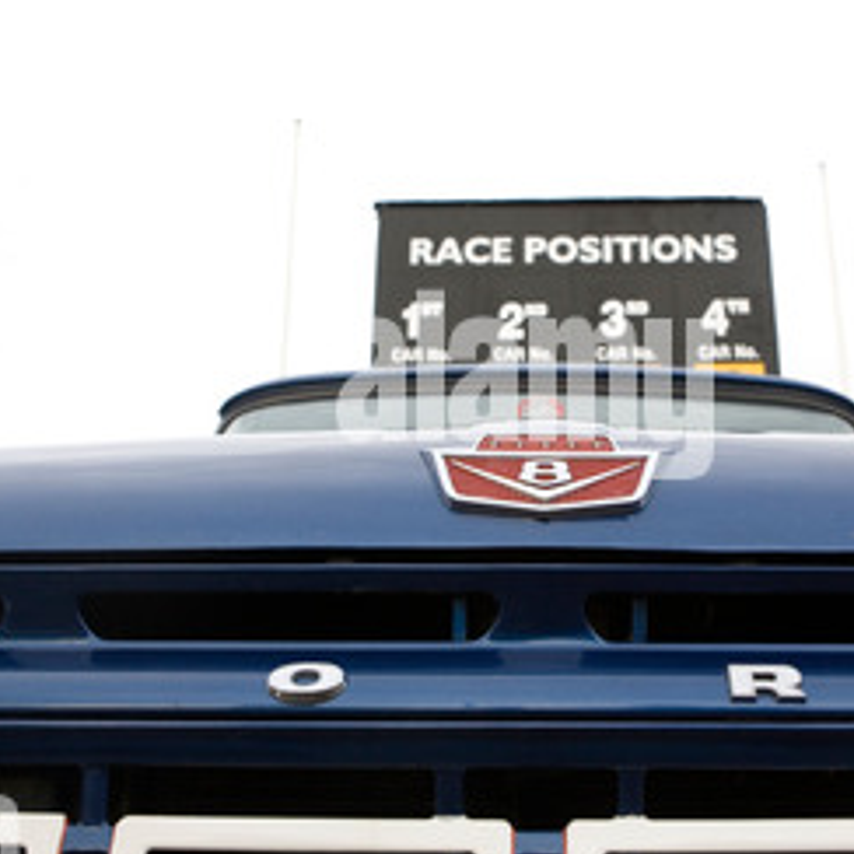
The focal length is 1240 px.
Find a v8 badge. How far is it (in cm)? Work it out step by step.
Location: (547, 470)
Endpoints: (435, 467), (652, 474)
Apparent size = √((652 - 435)² + (474 - 467)²) = 217 px
Physical size ≈ 20.8 cm
Distance = focal length · physical size / apparent size = 1240 · 20.8 / 217 = 118.9 cm
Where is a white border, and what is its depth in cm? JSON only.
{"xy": [768, 841], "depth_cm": 101.1}
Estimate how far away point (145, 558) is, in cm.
113.1
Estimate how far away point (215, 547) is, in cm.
112.6
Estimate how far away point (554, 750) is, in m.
1.049
